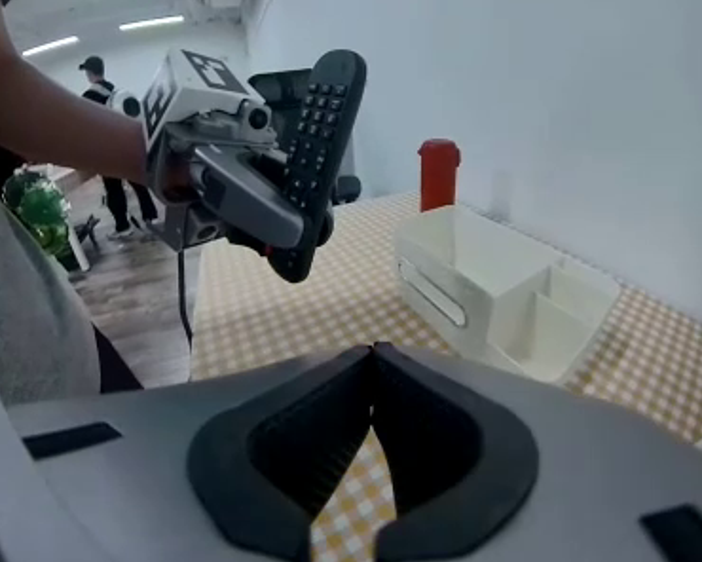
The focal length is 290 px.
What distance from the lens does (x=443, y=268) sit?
0.938ft

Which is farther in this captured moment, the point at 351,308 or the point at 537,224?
the point at 537,224

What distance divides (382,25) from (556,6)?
0.624 meters

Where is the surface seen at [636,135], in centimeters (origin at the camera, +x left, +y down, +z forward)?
(-41.5, -18.0, 26.4)

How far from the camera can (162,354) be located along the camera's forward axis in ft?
4.319

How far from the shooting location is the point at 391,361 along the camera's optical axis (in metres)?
0.107

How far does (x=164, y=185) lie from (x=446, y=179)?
417 mm

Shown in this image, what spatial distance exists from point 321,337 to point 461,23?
0.684 metres

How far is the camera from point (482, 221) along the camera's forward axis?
0.355 metres

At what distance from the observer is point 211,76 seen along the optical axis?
17.7 cm

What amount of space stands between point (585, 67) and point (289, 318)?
23.00 inches

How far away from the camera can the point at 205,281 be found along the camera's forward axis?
1.493 feet

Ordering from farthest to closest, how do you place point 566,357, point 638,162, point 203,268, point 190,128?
1. point 203,268
2. point 638,162
3. point 566,357
4. point 190,128

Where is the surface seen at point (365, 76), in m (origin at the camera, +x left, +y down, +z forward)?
(-0.007, -0.114, 0.135)

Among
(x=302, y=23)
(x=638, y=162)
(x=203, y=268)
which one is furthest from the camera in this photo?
(x=302, y=23)

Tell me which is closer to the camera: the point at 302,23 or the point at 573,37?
the point at 573,37

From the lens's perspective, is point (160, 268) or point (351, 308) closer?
point (351, 308)

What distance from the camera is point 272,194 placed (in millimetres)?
171

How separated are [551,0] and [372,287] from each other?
56.6cm

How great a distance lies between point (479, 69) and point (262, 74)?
0.969m

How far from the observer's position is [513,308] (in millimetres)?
253

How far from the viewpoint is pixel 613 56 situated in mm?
231

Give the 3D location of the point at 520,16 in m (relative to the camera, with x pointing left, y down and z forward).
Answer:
(-0.310, -0.458, 0.319)
